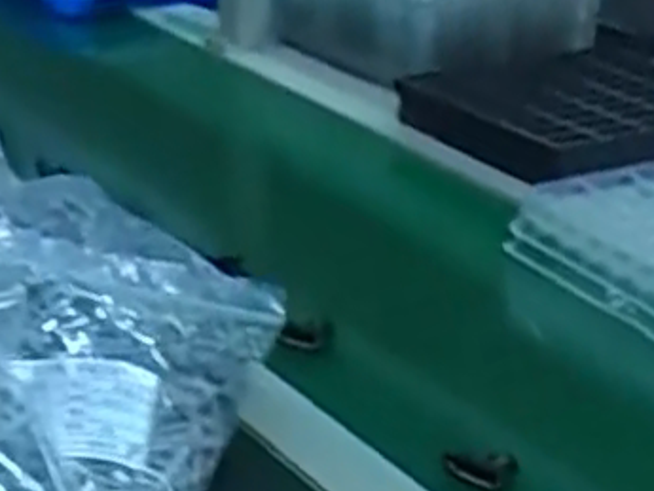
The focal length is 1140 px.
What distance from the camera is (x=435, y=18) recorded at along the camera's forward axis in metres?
1.038

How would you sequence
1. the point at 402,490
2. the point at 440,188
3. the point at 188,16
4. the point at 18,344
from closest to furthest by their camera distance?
1. the point at 18,344
2. the point at 402,490
3. the point at 440,188
4. the point at 188,16

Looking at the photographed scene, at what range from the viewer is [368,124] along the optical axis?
1.004m

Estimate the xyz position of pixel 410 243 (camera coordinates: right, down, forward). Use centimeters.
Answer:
(7.5, -0.2, 102.0)

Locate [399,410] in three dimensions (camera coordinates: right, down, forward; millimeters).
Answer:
(58, 133, 912)

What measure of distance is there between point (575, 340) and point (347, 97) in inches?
12.51

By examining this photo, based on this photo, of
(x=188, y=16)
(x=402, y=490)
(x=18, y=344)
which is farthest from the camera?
(x=188, y=16)

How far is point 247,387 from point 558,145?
40.7cm

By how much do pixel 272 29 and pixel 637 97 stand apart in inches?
15.33

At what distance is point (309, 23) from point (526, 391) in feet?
1.558

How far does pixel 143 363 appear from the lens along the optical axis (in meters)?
0.498

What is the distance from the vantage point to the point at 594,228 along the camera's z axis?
748mm

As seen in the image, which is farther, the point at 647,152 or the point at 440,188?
the point at 440,188

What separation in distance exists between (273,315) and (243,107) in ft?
1.810

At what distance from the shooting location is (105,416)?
0.462 metres

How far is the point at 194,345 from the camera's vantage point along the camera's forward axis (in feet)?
1.710

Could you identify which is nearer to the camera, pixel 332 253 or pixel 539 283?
pixel 539 283

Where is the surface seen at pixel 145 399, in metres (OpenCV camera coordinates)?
(-0.075, 0.063, 0.476)

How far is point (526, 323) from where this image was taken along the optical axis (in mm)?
854

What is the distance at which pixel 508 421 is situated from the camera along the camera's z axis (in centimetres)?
88.7

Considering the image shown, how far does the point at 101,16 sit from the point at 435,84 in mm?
405

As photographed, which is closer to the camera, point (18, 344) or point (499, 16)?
point (18, 344)

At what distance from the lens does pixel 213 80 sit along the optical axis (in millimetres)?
1169
